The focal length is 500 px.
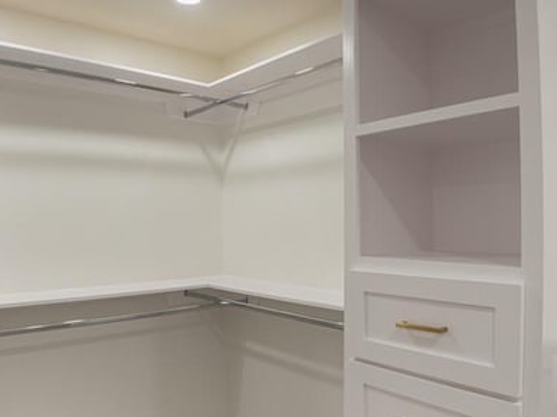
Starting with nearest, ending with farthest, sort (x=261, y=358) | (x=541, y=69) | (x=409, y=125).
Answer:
(x=541, y=69) → (x=409, y=125) → (x=261, y=358)

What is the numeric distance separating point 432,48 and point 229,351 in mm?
2201

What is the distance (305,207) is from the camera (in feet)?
8.57

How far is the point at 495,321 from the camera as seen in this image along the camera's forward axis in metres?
1.20

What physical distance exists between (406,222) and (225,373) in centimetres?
198

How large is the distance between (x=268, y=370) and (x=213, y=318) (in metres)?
0.52

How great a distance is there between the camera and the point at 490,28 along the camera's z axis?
1674 mm

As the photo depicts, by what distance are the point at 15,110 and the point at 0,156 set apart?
0.24 meters

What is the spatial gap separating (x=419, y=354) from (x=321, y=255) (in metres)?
1.18

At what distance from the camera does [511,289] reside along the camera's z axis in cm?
118

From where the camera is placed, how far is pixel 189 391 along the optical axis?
3066 mm

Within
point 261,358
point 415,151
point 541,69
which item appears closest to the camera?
point 541,69

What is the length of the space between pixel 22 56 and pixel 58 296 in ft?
3.55

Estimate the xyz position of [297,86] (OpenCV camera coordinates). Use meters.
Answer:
(0.10, -0.62, 2.62)

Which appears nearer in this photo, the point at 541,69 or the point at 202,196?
the point at 541,69

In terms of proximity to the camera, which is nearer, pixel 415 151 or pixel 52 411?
pixel 415 151

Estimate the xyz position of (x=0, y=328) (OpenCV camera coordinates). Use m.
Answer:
(-1.35, 0.59, 2.46)

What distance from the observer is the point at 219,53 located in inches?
125

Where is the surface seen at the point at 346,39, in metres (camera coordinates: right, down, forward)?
(0.21, -0.52, 1.58)

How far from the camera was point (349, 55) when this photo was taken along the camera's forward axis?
1.57 metres

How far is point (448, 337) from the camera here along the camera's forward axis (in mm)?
1297

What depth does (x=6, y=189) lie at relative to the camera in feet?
8.17

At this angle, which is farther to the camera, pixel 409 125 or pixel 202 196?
pixel 202 196
